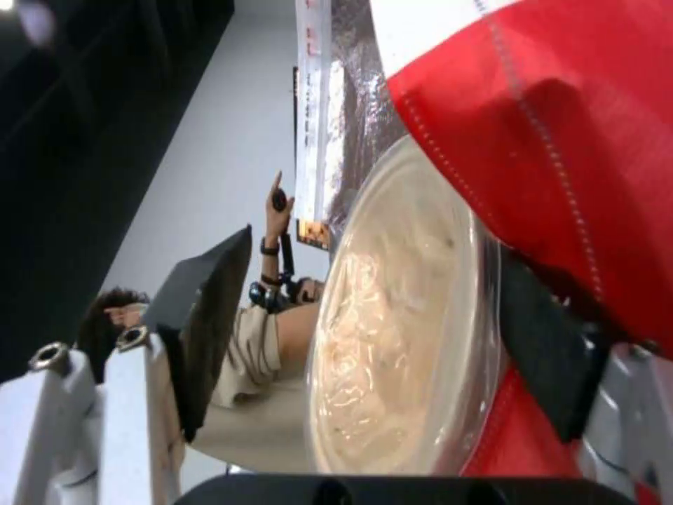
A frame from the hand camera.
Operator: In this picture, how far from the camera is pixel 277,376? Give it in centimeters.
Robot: around 82.1 cm
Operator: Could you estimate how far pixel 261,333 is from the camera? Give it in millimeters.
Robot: around 779 mm
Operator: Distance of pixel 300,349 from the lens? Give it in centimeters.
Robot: around 81.5 cm
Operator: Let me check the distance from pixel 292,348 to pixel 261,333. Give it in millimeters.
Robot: around 81 mm
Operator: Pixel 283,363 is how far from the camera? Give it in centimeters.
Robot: around 80.6 cm
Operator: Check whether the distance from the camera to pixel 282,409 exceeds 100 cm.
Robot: no
